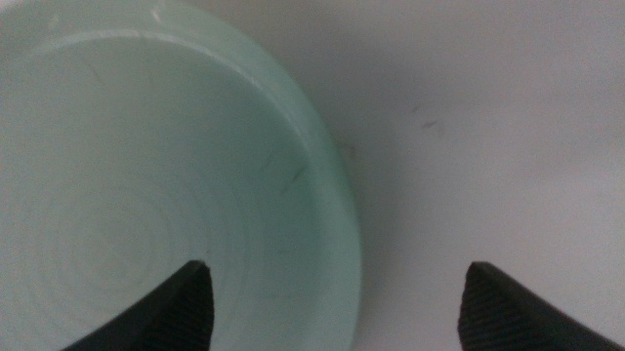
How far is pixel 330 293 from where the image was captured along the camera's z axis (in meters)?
0.152

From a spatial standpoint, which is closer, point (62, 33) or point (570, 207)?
point (570, 207)

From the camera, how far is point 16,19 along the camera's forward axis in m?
0.174

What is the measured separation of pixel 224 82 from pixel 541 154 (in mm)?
113

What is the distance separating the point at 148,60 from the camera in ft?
0.545

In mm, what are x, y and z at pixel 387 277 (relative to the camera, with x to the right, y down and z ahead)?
(28, 34, 150)

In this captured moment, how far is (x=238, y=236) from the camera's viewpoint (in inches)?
6.18

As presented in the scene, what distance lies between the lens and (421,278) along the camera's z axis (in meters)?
0.149

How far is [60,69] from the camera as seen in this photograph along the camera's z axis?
0.170m

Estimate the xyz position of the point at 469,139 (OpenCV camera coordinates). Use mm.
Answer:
(56, -13, 151)

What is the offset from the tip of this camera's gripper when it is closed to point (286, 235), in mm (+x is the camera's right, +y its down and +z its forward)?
(-14, -12, 36)

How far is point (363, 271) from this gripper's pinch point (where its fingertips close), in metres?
0.035

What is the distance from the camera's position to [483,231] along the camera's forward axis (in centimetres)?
14.8

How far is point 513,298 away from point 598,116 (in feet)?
0.289

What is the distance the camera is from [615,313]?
0.462ft

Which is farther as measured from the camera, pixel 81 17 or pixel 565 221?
pixel 81 17

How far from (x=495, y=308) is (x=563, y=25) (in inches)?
4.22

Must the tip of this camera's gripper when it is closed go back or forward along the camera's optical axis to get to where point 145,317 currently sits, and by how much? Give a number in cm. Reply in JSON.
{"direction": "back", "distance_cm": 3.3}

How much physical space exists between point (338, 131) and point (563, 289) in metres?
0.090

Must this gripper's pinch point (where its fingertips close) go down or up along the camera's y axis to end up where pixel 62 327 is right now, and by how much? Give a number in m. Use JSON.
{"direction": "down", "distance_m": 0.023}

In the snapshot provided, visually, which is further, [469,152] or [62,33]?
[62,33]

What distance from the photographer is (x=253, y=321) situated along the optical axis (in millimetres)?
154

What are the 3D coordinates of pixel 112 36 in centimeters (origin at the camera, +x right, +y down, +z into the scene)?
(-7.3, -5.4, 16.8)

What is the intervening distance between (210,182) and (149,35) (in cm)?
6.1

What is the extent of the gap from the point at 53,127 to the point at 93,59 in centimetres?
3.0
